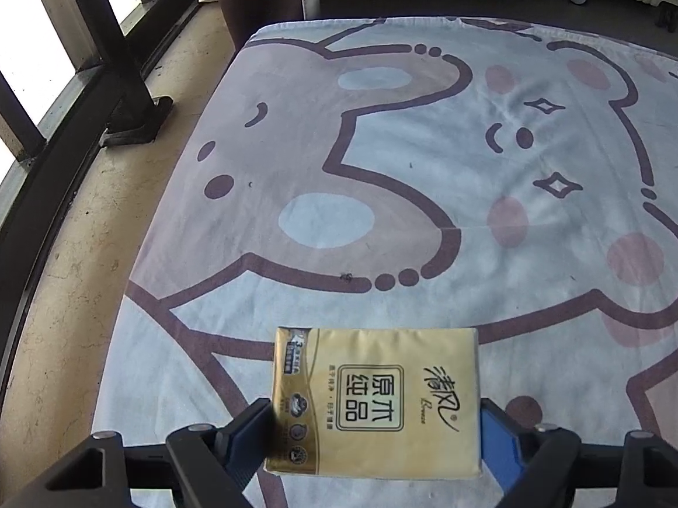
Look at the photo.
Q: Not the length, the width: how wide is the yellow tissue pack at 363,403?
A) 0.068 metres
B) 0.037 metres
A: A) 0.068 metres
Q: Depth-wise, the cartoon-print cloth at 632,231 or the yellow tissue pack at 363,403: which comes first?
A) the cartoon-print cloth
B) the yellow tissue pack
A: B) the yellow tissue pack
